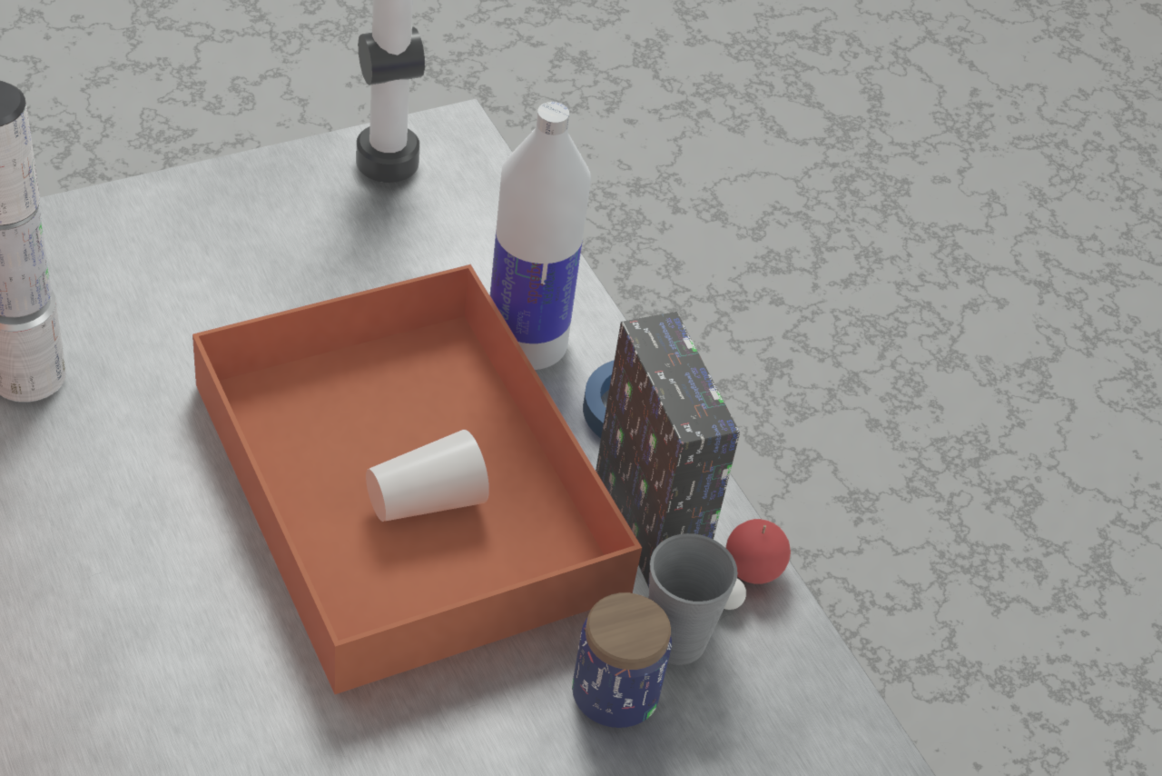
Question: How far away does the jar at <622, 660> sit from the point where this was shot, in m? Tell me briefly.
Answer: About 1.62 m.

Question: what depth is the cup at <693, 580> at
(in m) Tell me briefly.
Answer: Around 1.74 m.

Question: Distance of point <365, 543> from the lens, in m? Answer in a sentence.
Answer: Point <365, 543> sits about 1.80 m away.

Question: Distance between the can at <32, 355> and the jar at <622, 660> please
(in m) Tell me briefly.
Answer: Close to 0.66 m.

